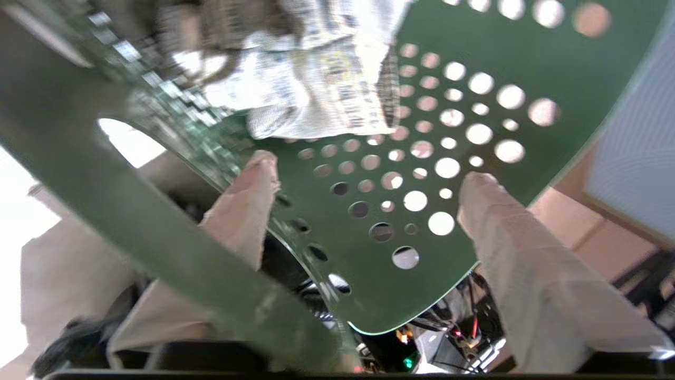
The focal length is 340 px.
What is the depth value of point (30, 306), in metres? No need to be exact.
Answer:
It's roughly 0.44m from the lens.
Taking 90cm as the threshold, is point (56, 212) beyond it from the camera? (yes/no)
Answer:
No.
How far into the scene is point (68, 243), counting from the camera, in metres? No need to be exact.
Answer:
I'd say 0.43m.
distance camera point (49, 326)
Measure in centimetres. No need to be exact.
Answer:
Roughly 47cm from the viewpoint.
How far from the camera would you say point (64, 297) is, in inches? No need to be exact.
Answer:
Close to 18in.
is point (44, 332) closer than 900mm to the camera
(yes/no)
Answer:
Yes.
